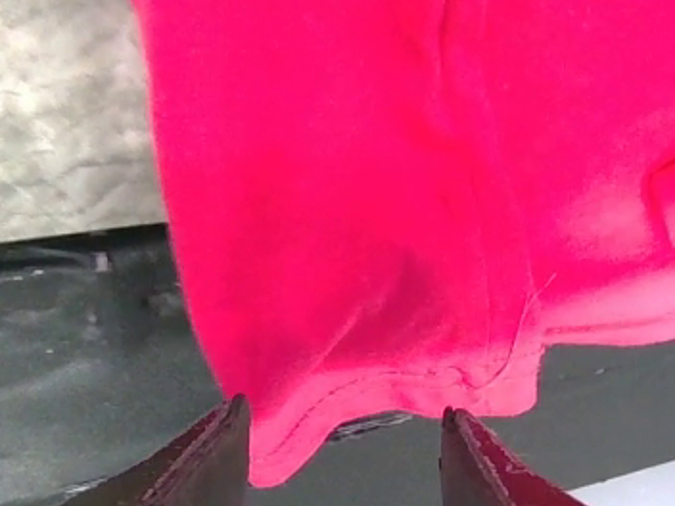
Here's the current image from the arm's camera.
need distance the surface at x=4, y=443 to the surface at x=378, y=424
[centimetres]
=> ~10.0 cm
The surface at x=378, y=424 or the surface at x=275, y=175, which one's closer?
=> Looks like the surface at x=275, y=175.
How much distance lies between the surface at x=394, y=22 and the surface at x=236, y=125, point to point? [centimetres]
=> They're about 4.0 cm apart.
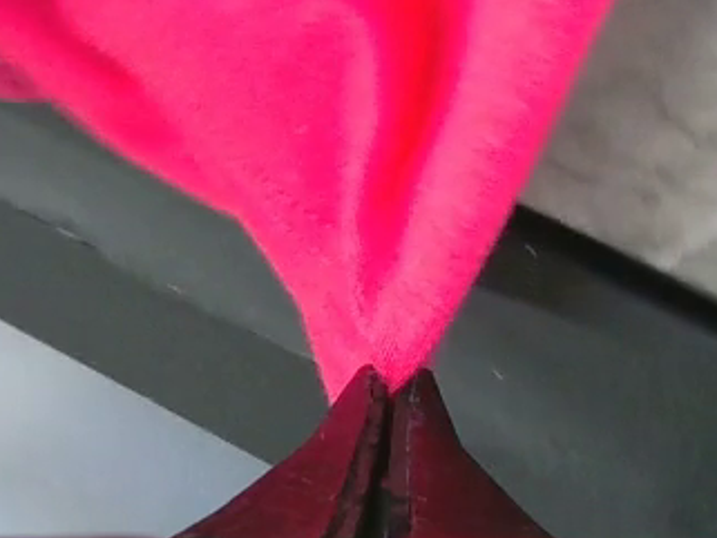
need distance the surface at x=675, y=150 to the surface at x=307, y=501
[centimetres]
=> ~10.1 cm
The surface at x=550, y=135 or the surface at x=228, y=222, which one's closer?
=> Looks like the surface at x=550, y=135.
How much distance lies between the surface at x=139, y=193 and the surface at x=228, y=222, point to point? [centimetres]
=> They're about 2.6 cm apart.
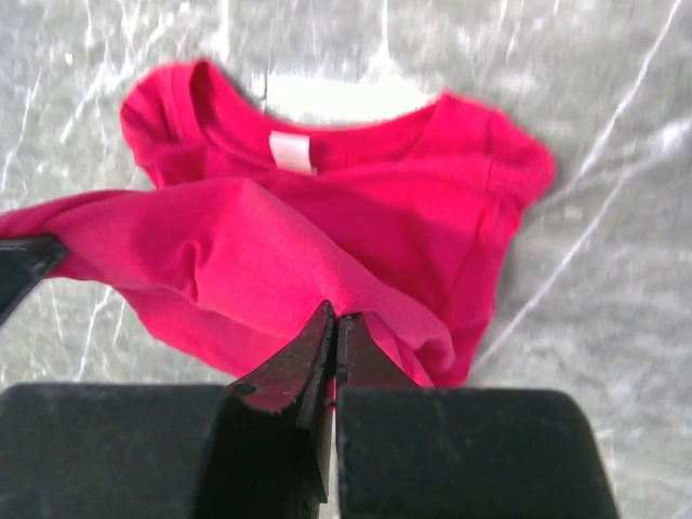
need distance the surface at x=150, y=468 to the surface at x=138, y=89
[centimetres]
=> ~32.6 cm
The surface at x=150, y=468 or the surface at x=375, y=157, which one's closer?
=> Looks like the surface at x=150, y=468.
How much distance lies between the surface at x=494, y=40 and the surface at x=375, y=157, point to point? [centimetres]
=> They're about 8.8 cm apart.
